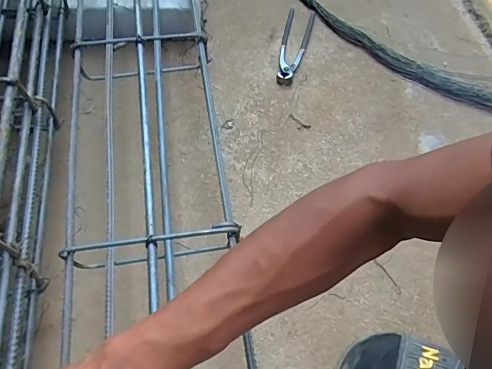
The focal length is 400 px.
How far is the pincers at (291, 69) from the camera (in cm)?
80.2
